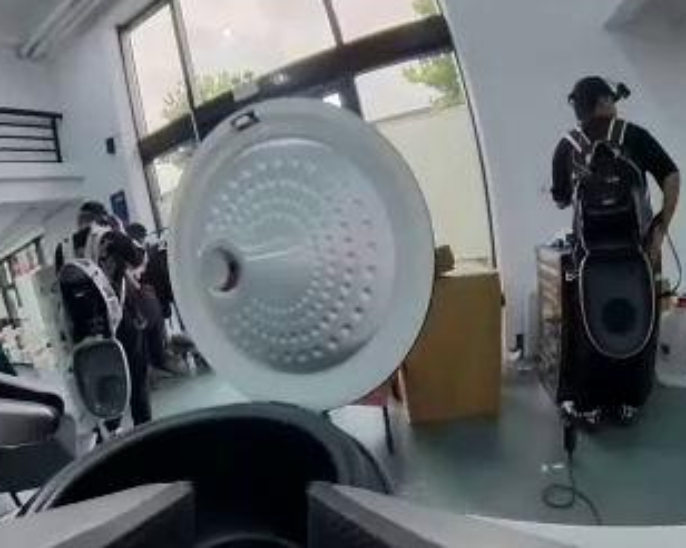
Input: Where along the depth axis is the point at 546,297, counting from the camera, in feet? A rough figure will do.
Output: 7 feet.
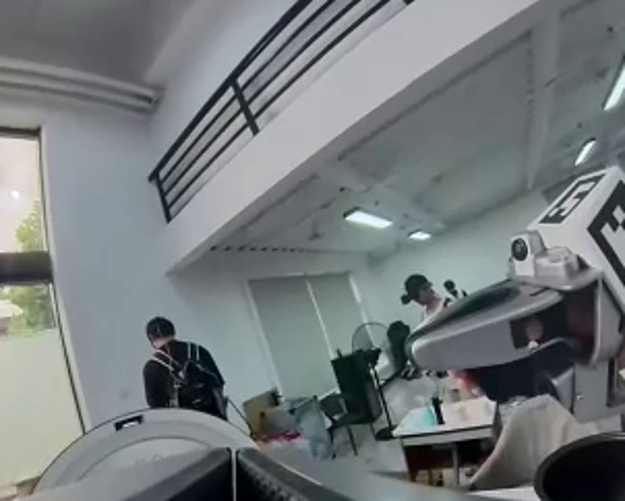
Input: Where along the depth axis is the point at 164,191, counting from the camera, in feet? A rough figure will do.
Output: 11 feet.
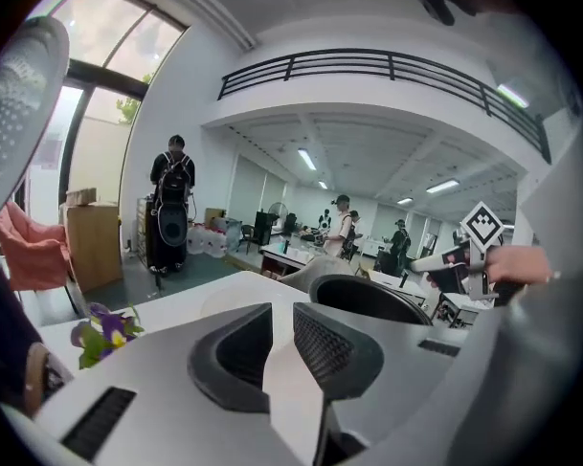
Input: Where along the depth axis is the point at 198,261, counting from the camera, in feet? A rough figure will do.
Output: 6 feet.
